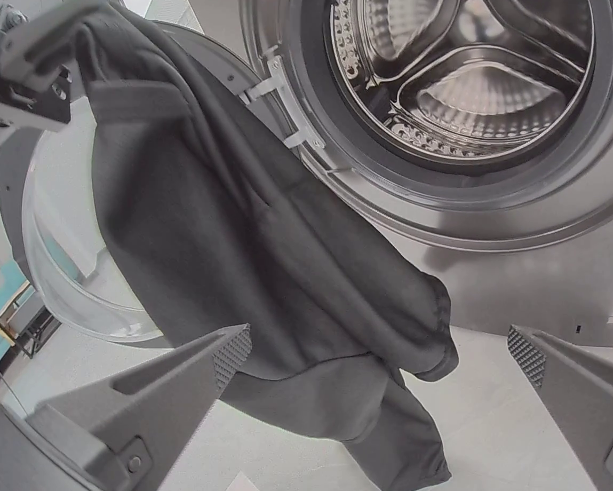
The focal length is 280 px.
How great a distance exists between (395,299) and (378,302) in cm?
1.2

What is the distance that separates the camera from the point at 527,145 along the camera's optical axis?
21.6 cm

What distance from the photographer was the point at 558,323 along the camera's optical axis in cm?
29.3

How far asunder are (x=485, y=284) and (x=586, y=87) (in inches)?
10.88

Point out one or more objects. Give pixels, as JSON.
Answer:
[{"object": "garment", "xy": [233, 228]}]

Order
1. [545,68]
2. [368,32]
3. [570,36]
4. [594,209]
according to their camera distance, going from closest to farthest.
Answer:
1. [594,209]
2. [570,36]
3. [545,68]
4. [368,32]

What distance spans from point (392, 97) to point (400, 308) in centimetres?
50.8

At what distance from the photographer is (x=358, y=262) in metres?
0.18

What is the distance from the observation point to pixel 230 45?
321mm

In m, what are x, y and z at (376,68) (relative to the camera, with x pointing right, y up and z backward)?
(0.137, 0.373, -0.497)

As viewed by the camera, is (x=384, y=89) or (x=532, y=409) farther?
(x=384, y=89)

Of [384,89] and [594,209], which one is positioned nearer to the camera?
[594,209]

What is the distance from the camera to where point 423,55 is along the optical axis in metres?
0.41

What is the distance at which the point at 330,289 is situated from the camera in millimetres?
171

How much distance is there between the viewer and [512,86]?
340 millimetres

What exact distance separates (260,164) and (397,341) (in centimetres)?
13.7

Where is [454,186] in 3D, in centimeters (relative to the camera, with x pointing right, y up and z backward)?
(16.1, 6.2, -27.0)

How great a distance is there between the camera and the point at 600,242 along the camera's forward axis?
179mm
